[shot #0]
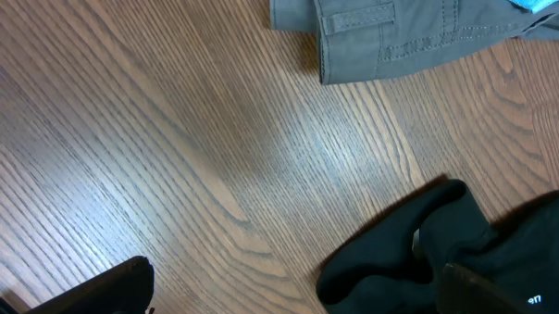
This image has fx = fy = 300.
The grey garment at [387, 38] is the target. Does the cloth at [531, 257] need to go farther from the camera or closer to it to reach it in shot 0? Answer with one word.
closer
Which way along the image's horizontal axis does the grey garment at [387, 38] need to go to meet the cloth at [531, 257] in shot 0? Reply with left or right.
right
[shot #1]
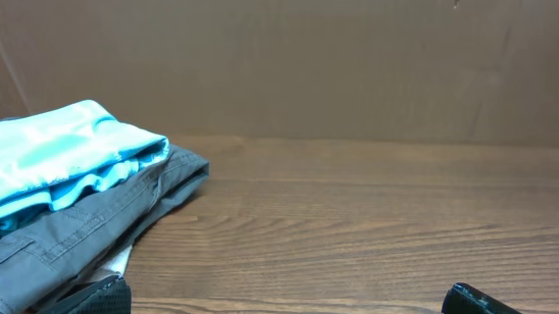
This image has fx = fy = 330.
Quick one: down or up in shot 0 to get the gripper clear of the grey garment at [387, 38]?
down
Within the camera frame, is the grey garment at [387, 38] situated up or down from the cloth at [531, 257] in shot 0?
up
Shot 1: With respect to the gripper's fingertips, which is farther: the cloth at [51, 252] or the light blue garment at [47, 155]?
light blue garment
